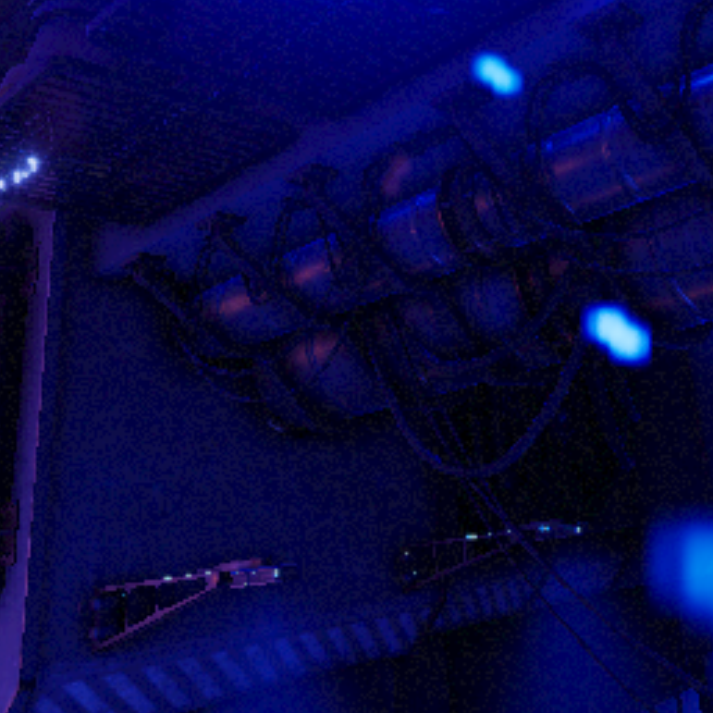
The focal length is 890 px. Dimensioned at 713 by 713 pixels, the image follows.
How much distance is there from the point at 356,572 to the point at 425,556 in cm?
131

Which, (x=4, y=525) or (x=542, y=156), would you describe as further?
(x=4, y=525)

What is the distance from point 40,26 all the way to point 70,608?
12.6 meters

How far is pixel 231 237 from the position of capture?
10.5m

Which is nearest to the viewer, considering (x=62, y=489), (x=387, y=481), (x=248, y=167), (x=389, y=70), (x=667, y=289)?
(x=389, y=70)

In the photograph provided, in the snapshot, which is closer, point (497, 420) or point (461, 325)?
point (461, 325)

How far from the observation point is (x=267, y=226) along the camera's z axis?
33.5 ft

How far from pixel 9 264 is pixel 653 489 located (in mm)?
14122

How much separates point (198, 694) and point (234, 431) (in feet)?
9.85

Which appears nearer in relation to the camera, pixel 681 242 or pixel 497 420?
pixel 681 242

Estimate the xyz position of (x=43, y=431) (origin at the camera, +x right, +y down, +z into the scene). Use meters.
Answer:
(-3.19, 0.66, 10.75)

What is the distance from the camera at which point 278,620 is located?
1223 cm

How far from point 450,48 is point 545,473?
11979 mm

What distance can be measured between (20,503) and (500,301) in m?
5.51

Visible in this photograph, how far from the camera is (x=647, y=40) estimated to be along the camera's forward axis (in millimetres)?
6405

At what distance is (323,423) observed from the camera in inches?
471

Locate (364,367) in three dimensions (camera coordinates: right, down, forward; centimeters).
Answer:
(16, 6, 1063)

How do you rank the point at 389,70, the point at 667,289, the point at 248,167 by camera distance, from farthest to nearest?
the point at 248,167 → the point at 667,289 → the point at 389,70

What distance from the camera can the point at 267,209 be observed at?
970cm

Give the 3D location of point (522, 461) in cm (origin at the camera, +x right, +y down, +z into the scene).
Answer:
(323, 192, 1718)

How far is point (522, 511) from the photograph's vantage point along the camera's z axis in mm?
16160

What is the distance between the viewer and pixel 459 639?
17190 mm

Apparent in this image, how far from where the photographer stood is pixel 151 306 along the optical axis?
11839 millimetres
